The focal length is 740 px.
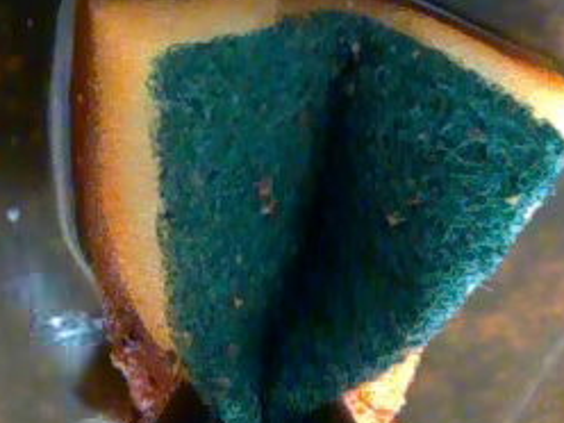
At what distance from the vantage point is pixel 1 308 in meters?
0.10

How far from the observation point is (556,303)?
125 millimetres

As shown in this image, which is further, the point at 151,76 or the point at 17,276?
the point at 17,276

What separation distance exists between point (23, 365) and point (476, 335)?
0.07 meters

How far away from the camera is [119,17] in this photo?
0.237 feet

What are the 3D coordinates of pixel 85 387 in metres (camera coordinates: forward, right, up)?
(0.114, -0.030, -0.027)

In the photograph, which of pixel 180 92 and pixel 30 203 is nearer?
pixel 180 92

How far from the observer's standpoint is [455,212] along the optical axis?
0.254ft

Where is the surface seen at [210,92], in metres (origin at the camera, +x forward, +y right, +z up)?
(0.073, -0.007, 0.012)

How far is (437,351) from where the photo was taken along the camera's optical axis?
0.12m

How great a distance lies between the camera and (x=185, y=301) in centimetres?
7.9

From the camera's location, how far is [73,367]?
0.11 m

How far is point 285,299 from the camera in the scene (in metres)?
0.08

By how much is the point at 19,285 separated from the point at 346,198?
0.160 feet

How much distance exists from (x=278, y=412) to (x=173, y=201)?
0.085ft

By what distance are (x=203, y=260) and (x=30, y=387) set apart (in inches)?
1.97
